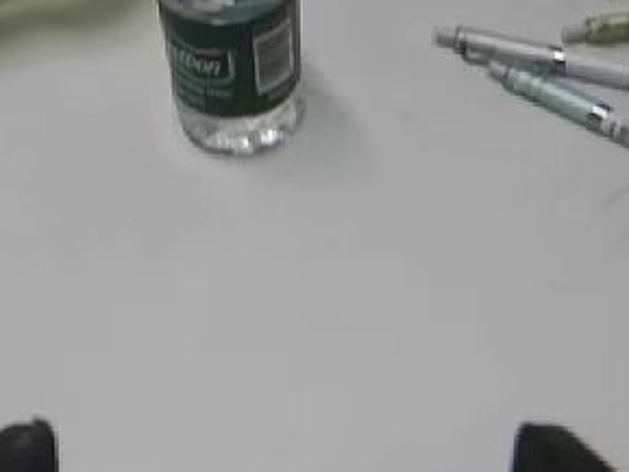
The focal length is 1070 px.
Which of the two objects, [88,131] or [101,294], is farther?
[88,131]

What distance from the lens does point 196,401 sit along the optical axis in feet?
1.34

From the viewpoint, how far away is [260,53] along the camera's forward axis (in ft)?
1.43

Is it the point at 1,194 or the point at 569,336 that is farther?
the point at 1,194

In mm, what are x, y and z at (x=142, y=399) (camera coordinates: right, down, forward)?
(-66, 63, 409)

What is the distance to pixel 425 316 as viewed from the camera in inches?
16.89

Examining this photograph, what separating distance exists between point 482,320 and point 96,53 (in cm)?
24.0

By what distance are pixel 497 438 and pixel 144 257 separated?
0.531ft

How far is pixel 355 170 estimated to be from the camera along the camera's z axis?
47.9 centimetres

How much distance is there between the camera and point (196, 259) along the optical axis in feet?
1.47

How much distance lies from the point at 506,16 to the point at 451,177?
0.11 metres

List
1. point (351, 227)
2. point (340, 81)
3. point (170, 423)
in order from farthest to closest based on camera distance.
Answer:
point (340, 81), point (351, 227), point (170, 423)

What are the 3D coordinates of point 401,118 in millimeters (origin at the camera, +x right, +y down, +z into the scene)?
(40, -55, 498)

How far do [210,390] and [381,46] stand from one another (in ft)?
0.68

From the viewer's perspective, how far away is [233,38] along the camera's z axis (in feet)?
1.40

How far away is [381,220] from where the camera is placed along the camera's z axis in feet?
1.51

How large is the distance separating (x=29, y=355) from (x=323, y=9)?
0.24 m

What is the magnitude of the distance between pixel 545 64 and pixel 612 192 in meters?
0.08

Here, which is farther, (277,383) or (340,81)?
(340,81)

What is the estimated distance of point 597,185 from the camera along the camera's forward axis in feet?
1.54

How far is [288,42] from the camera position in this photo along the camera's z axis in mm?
446

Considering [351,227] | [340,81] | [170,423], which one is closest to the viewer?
[170,423]

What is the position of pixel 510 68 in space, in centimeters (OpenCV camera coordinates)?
(9.2, -7.9, 50.7)
